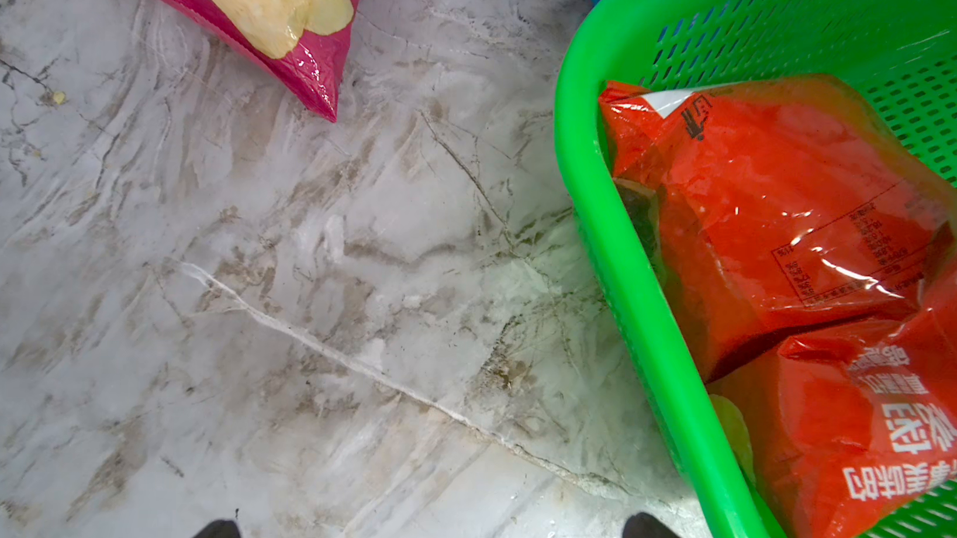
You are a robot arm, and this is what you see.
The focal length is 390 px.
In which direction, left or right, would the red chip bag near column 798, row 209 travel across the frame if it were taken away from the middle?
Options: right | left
right
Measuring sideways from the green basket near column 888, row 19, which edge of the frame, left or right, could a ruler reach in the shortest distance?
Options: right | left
right
